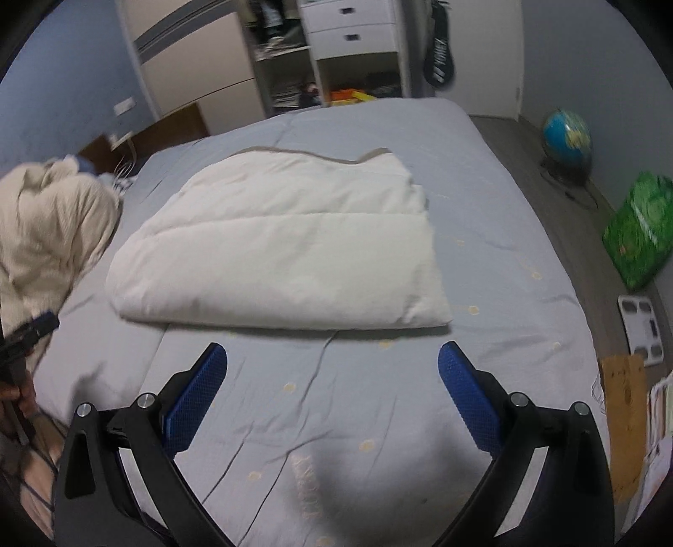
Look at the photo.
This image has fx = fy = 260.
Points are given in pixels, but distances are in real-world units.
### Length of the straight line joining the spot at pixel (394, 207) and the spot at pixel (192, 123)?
about 1.299 m

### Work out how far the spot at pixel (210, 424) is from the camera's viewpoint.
about 0.221 m

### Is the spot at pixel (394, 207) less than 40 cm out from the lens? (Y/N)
Y

